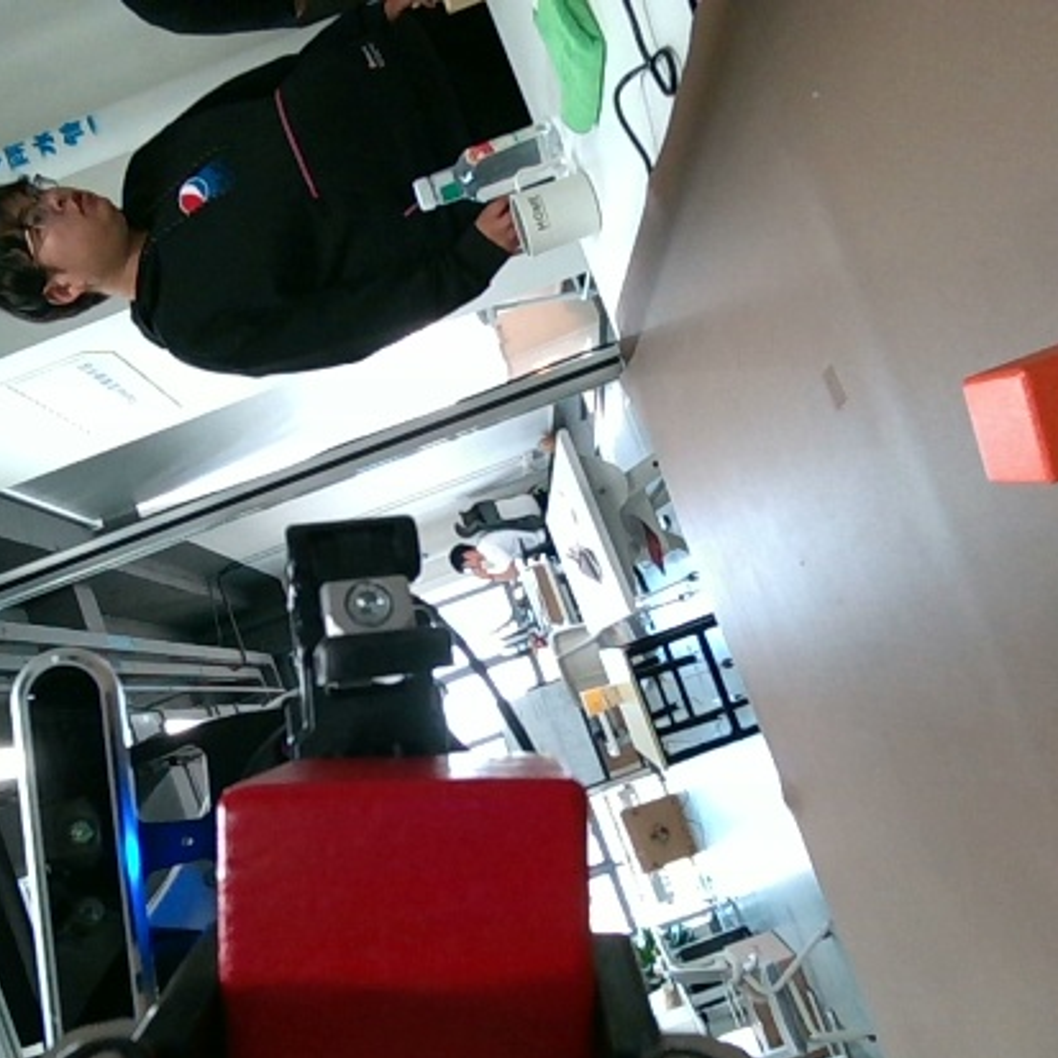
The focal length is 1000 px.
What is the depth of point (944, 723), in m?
0.736
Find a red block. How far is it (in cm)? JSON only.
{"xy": [403, 897], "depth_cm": 13.1}
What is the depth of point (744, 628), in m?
1.275
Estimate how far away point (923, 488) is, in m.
0.629
